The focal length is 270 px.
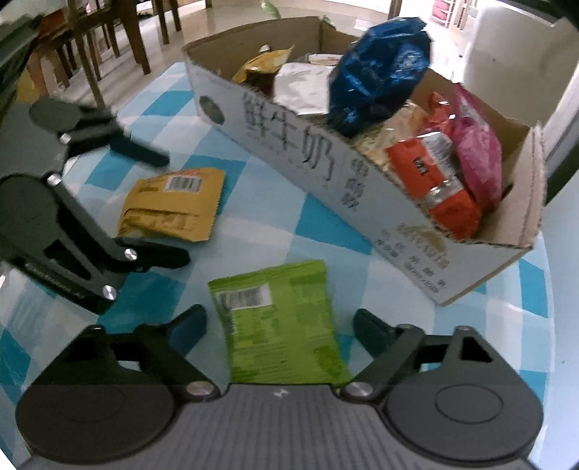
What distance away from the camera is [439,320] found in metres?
0.156

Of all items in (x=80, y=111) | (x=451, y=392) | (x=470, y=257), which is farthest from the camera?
(x=80, y=111)

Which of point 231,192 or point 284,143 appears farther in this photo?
point 231,192

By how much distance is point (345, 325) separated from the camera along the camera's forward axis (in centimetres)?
15.3

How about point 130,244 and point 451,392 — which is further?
point 130,244

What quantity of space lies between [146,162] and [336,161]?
14.6cm

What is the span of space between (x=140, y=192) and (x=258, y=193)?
3.65 inches

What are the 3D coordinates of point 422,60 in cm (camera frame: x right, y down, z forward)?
(7.5, -10.1, 10.3)

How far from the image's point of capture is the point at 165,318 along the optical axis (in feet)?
0.503

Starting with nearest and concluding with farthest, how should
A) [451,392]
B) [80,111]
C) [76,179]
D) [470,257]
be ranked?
[451,392]
[470,257]
[80,111]
[76,179]

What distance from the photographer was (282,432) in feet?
0.140

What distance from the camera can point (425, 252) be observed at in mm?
137

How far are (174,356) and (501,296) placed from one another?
23.9cm

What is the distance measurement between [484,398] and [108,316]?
0.199 metres

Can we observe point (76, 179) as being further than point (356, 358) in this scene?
Yes

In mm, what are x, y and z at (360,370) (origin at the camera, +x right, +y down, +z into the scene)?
(45, 71, 140)

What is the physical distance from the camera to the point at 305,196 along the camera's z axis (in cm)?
19.6

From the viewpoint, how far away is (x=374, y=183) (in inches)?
5.27

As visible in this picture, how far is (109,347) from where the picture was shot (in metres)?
0.067

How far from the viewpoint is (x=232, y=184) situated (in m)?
0.203

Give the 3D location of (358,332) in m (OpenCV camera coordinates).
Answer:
(0.040, 0.045, 0.134)

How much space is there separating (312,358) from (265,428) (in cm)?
9.2

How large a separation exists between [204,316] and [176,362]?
0.219 ft
